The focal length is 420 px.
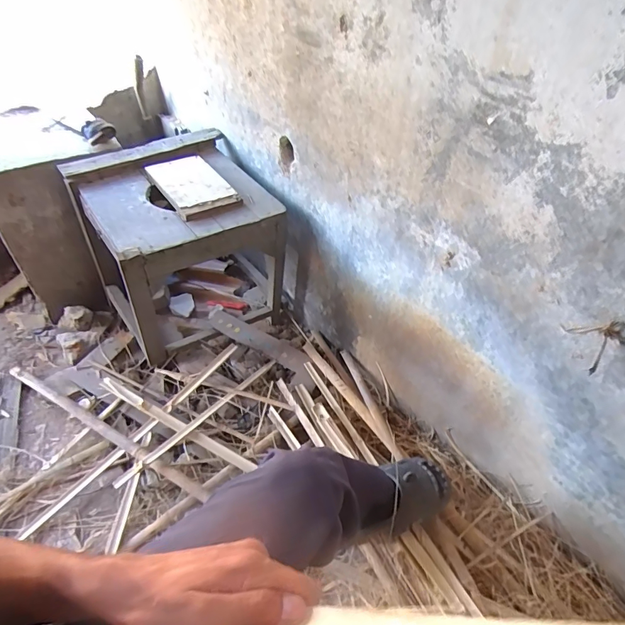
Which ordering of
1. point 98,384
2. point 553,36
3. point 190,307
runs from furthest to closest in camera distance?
point 190,307, point 98,384, point 553,36

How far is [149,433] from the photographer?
1.04 meters

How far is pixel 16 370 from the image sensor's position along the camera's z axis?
1133 mm

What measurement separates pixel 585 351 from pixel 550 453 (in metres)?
0.26

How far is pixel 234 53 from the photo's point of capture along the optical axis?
1112mm

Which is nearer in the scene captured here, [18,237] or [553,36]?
[553,36]

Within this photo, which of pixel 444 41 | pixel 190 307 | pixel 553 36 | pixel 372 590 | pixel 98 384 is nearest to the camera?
pixel 553 36

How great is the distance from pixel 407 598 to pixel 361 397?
0.46 meters

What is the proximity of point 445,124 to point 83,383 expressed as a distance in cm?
105.9

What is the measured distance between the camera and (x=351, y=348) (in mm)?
1217

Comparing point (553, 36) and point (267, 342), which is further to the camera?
point (267, 342)

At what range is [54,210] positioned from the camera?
1.14 m

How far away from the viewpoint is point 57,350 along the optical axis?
4.031ft

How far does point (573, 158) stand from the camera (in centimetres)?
55.9

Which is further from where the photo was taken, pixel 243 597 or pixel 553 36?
pixel 553 36

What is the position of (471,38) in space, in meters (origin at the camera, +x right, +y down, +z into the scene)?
(0.231, -0.398, 0.608)

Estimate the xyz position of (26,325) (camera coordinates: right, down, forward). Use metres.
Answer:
(-0.878, 0.040, 1.286)

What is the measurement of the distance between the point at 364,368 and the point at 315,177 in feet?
1.77

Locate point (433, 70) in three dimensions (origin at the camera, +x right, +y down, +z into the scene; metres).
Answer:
(0.193, -0.386, 0.671)

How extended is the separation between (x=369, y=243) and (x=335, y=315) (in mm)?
316

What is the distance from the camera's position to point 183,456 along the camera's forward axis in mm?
1019

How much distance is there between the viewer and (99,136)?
115.3 centimetres

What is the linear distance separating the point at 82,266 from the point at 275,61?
805 mm
